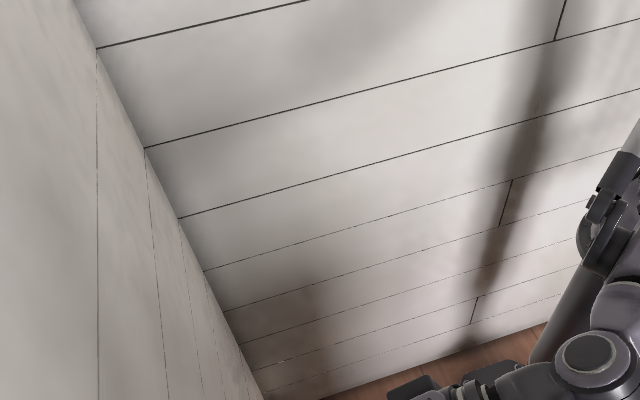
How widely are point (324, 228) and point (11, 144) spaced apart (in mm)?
672

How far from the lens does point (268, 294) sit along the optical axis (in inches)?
40.42

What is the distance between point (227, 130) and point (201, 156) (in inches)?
2.24

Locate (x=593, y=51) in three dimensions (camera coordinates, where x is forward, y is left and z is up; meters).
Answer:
(0.800, -0.435, 0.236)

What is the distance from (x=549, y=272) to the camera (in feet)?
4.45

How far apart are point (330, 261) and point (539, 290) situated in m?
0.74

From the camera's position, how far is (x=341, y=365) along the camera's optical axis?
1.39 metres

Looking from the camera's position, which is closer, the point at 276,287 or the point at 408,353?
the point at 276,287

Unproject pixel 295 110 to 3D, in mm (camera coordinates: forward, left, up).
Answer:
(709, 35, 126)

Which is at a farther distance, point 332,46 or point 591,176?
point 591,176

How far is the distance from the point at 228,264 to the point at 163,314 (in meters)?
0.40

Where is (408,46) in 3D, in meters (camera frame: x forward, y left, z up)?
(0.687, -0.121, 0.210)

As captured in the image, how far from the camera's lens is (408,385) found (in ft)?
1.19

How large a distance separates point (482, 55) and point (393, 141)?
18.4 centimetres

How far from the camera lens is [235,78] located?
644 millimetres

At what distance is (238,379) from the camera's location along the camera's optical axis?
3.192 feet

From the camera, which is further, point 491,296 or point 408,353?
point 408,353

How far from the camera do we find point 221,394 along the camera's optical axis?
0.73m

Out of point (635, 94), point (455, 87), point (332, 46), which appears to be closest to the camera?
point (332, 46)

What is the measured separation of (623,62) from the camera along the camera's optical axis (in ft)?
2.75

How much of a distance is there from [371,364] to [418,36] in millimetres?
1036

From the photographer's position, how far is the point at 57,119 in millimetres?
369

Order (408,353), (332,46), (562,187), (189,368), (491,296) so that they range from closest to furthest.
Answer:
(189,368) < (332,46) < (562,187) < (491,296) < (408,353)
